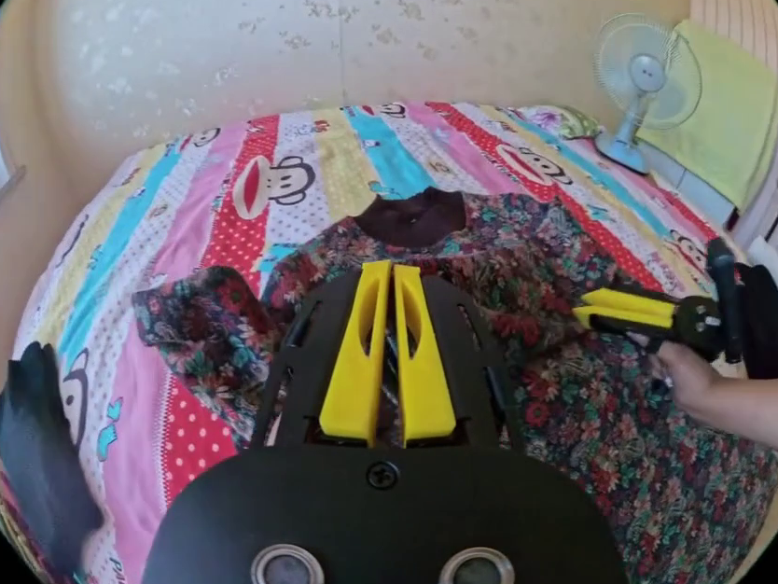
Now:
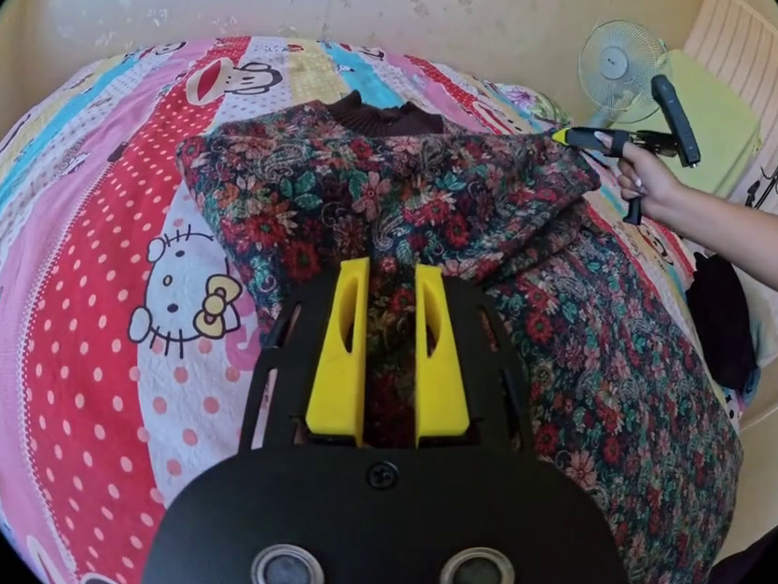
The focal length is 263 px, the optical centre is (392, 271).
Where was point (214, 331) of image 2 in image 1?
hidden
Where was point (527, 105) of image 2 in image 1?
[554, 127]
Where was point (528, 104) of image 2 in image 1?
[555, 125]
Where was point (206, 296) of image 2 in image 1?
hidden
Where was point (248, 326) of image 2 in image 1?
hidden
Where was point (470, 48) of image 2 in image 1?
[487, 80]
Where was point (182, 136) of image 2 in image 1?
[244, 260]
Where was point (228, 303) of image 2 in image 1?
hidden
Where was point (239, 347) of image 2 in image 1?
hidden
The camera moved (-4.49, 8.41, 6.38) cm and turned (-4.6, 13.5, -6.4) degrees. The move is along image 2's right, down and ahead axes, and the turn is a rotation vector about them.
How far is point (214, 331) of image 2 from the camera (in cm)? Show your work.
Match in image 1: hidden, so can't triangulate
Depth by eye ≈ 12.5 cm
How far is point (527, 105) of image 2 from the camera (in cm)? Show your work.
Match in image 1: (554, 127)
Lens distortion: too large to triangulate
Depth by eye ≈ 80.1 cm
